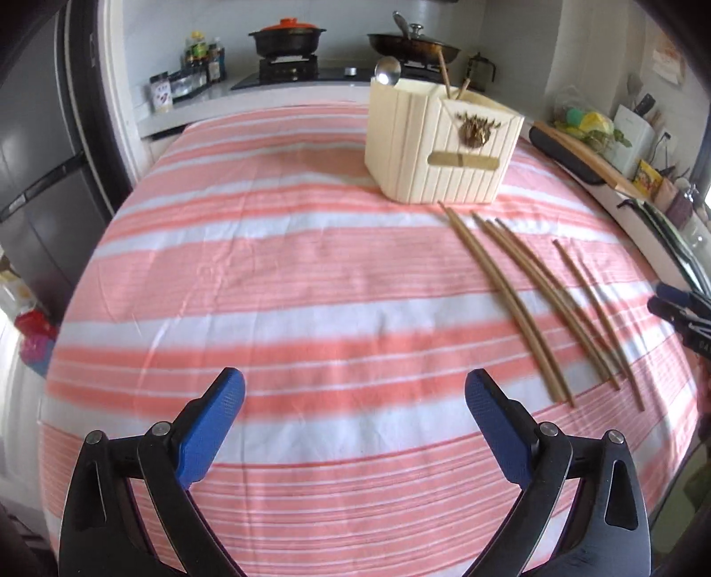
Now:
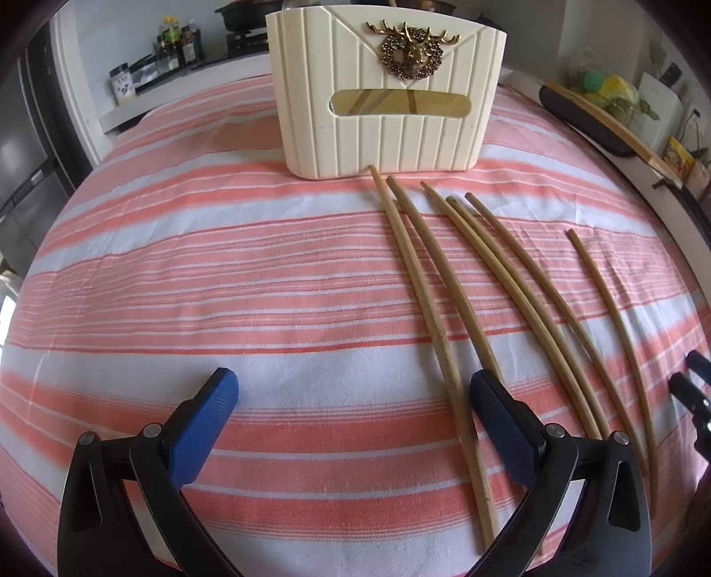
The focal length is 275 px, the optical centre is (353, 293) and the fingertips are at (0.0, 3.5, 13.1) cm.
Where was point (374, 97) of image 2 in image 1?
[451, 157]
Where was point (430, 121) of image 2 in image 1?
[476, 173]
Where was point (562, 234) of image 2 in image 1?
[550, 242]
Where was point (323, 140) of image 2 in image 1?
[418, 180]
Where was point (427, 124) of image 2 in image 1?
[475, 174]
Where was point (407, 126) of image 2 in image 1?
[464, 175]
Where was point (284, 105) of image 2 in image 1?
[397, 156]
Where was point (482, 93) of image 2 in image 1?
[506, 156]
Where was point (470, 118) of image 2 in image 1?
[498, 171]
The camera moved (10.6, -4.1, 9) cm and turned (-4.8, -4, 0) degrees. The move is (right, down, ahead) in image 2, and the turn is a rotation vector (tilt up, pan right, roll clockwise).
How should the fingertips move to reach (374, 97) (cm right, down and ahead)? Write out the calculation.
Match in image 1: (451, 157)
Lens distortion: too large to triangulate
Depth by eye ≈ 13.9 cm
Right of the camera ≈ 1.3 cm
Down from the camera ≈ -12.2 cm
Offset = (right, down, depth) - fingertips = (1.3, -12.2, 13.9) - (0.0, 3.5, 13.1) = (1.3, -15.7, 0.8) cm
Would the fingertips close on that exact spot? no
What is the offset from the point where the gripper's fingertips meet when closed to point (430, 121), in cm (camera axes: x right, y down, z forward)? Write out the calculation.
Match in image 1: (476, 173)
Lens distortion: too large to triangulate
Depth by eye ≈ 15.6 cm
Right of the camera ≈ 5.3 cm
Down from the camera ≈ -11.8 cm
Offset = (right, down, depth) - fingertips = (5.3, -11.8, 15.6) - (0.0, 3.5, 13.1) = (5.3, -15.3, 2.5) cm
Would the fingertips close on that exact spot? no
